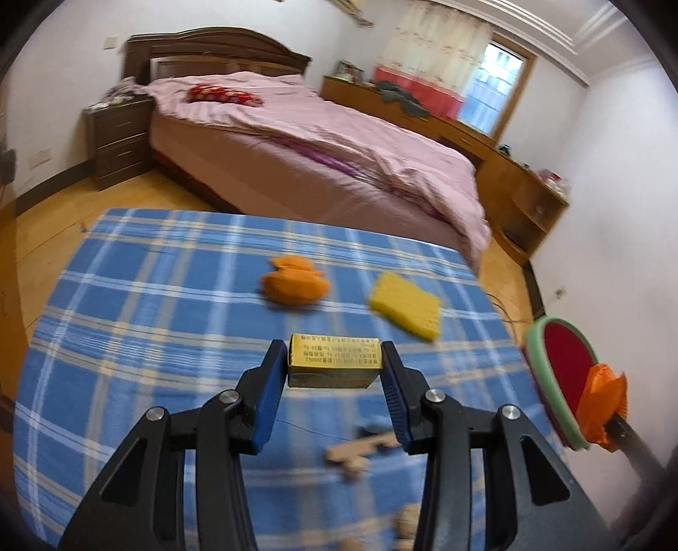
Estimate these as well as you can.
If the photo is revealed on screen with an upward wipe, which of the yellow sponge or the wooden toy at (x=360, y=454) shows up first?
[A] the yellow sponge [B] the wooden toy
[B]

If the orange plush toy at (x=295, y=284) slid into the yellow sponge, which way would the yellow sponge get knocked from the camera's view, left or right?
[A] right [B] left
[A]

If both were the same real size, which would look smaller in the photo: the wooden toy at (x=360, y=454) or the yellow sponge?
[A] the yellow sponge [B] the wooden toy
[A]

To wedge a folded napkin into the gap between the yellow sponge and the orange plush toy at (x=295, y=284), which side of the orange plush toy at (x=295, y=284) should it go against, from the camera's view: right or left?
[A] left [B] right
[B]

